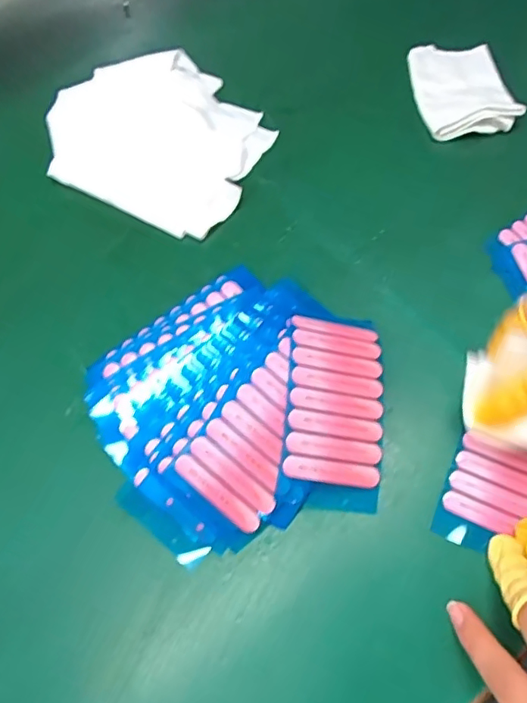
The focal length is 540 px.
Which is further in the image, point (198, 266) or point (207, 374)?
point (198, 266)

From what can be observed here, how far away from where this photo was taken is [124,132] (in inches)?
15.97

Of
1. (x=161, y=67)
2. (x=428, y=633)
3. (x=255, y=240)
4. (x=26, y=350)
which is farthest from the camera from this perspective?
(x=161, y=67)

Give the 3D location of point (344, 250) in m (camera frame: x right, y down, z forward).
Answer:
(0.053, -0.066, 0.354)

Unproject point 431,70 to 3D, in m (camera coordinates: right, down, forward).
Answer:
(0.133, -0.221, 0.424)

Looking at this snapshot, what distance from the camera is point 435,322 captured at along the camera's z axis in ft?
1.069

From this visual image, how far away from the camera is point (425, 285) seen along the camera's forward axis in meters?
0.336

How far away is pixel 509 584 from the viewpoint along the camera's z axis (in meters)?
0.239

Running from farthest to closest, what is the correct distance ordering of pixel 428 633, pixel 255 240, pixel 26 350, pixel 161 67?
pixel 161 67 → pixel 255 240 → pixel 26 350 → pixel 428 633

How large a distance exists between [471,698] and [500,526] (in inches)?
3.04

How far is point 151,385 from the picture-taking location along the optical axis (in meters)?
0.298

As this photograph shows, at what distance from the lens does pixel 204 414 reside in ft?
0.920

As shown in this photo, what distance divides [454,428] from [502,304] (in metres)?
0.087

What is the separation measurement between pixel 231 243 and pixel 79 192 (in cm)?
11.8

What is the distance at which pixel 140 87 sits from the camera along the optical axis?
0.417 metres

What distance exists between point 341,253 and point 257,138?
116mm

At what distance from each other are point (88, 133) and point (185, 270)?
5.77 inches

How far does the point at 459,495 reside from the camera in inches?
10.94

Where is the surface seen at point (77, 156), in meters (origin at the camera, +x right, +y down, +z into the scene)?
(-0.136, -0.143, 0.394)

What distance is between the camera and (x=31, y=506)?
28.9cm

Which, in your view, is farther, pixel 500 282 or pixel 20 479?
pixel 500 282

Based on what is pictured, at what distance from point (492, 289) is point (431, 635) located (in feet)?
0.657
